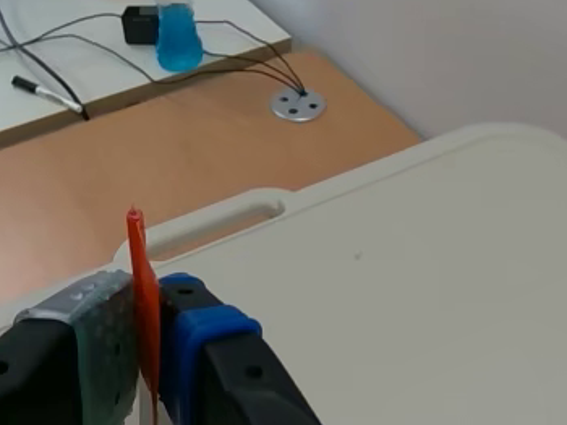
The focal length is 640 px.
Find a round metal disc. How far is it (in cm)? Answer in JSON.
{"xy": [292, 107], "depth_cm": 87.2}
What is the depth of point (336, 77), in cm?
91.6
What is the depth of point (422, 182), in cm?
45.2
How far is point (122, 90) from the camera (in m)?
0.90
